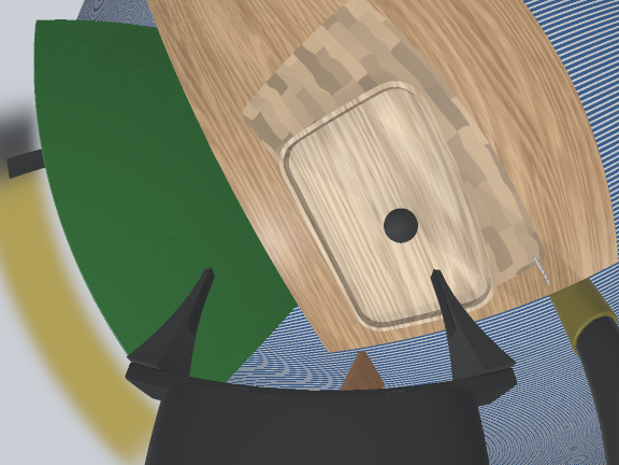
When pixel (212,42) and the ball at (401,225) are compared by camera distance, the farther is pixel (212,42).
The depth of pixel (87,185) exceeds that of pixel (581,206) by 26.5 centimetres.
The camera is separated from the tray at (377,178) by 33.0 centimetres.
Measured from the camera, the closer of pixel (57,81) and pixel (302,97) is pixel (302,97).
The photo places pixel (361,48) at a depth of 28.1 centimetres.
